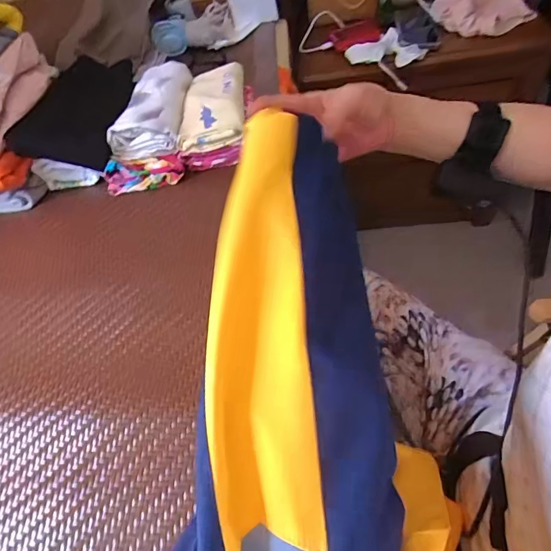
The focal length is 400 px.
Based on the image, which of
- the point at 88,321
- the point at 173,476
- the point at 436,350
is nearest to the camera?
the point at 173,476

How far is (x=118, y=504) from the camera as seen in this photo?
0.342 m

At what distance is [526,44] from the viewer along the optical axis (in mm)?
793

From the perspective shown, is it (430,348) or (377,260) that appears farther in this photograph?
(377,260)

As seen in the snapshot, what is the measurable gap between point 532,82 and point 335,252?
2.833 feet

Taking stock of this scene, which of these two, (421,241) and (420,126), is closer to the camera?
(420,126)

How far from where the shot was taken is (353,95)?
0.377m

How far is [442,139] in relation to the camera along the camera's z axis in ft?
1.422

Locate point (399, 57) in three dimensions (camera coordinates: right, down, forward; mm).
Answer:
(235, -413, 781)

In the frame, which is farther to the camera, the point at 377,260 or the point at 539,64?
the point at 377,260

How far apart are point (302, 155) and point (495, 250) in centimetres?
81.0

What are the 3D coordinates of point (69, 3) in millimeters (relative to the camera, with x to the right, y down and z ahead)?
(-488, -640, 957)

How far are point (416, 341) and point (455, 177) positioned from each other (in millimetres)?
238

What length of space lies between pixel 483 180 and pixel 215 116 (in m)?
0.366

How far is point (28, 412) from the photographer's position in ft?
1.316

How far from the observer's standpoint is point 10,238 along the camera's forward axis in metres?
0.663

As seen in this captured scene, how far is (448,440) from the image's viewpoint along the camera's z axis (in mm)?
505

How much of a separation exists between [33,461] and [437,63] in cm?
91.0

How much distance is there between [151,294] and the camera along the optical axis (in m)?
0.472

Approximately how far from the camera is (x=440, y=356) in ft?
1.786

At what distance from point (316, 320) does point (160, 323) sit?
0.832 feet

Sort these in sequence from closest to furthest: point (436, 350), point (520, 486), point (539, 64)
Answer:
point (520, 486)
point (436, 350)
point (539, 64)

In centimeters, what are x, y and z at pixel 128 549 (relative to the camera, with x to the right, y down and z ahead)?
(-12.2, 22.8, 32.1)
